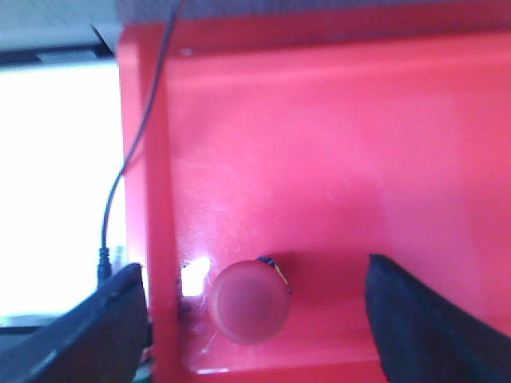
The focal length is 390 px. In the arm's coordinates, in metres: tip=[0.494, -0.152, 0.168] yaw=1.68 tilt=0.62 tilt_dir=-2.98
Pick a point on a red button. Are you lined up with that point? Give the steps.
Red button: at (249, 300)
Going straight down, the gripper lands at: (265, 288)
Offset right in the image ~ -0.008 m
Offset up in the image ~ -0.005 m
Image right, in the arm's axes = (cos(yaw), sin(yaw)) = (cos(1.68), sin(1.68)) = (-0.109, 0.994)
Image up, in the arm's axes = (-sin(yaw), cos(yaw)) = (-0.994, -0.109)
Move = offset right * image right + offset up * image up = -0.008 * (-0.109, 0.994) + (-0.005) * (-0.994, -0.109) = (0.006, -0.007) m
New position = tip + move = (0.494, -0.152) + (0.006, -0.007) = (0.500, -0.159) m
Distance to move = sqrt(0.006**2 + (-0.007)**2) = 0.009 m
Lined up (within 0.02 m)? 0.009 < 0.02, so yes
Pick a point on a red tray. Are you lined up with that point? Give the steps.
Red tray: at (336, 159)
Going straight down, the gripper lands at: (265, 288)
Offset right in the image ~ 0.051 m
Offset up in the image ~ 0.085 m
Image right, in the arm's axes = (cos(yaw), sin(yaw)) = (cos(1.68), sin(1.68)) = (-0.109, 0.994)
Image up, in the arm's axes = (-sin(yaw), cos(yaw)) = (-0.994, -0.109)
Move = offset right * image right + offset up * image up = 0.051 * (-0.109, 0.994) + 0.085 * (-0.994, -0.109) = (-0.090, 0.041) m
New position = tip + move = (0.494, -0.152) + (-0.090, 0.041) = (0.404, -0.111) m
Distance to move = sqrt((-0.090)**2 + 0.041**2) = 0.099 m
Lined up (within 0.02 m)? 0.099 >= 0.02, so no
